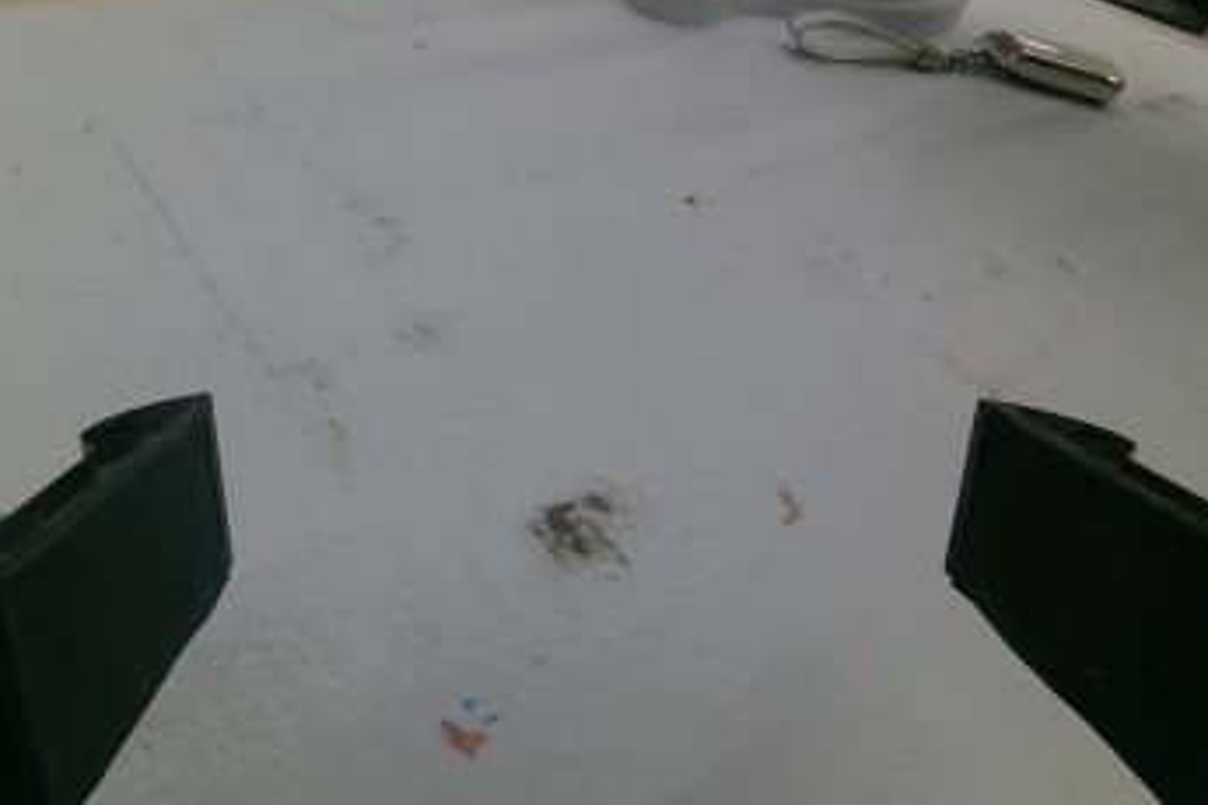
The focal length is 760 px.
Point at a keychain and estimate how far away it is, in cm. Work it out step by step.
Position in the image: (1059, 68)
Edges: (792, 25), (1123, 79)
Size in pixels = sqrt((1123 - 792)^2 + (79 - 25)^2) = 335 px
Real size: about 17.7 cm
Depth = focal length * real size / size in pixels = 760 * 17.7 / 335 = 40.2 cm
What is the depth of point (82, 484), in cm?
6.8
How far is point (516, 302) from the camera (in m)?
0.23
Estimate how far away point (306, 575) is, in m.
0.16
